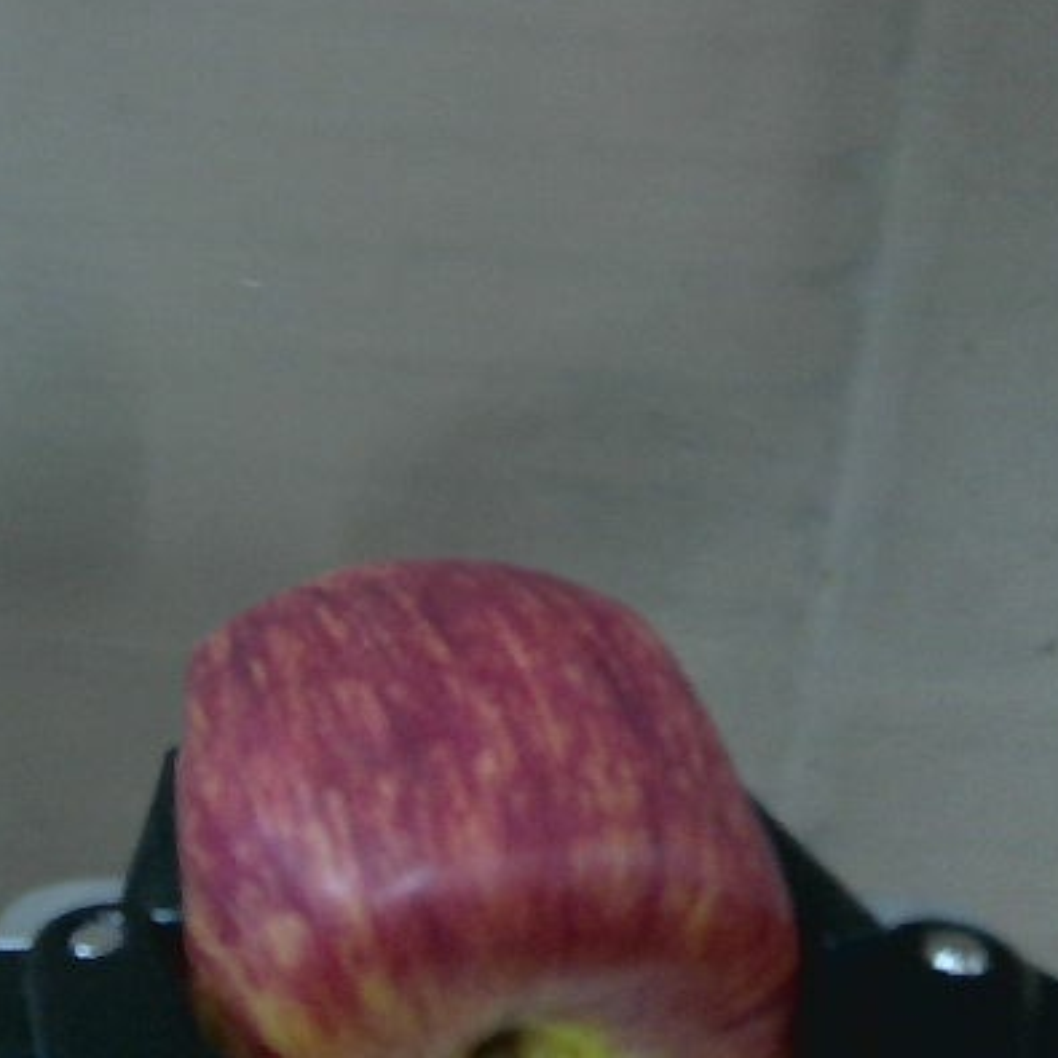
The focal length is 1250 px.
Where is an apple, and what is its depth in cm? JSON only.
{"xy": [472, 837], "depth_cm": 10.5}
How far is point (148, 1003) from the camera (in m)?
0.099
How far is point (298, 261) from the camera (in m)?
0.239
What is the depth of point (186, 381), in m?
0.243
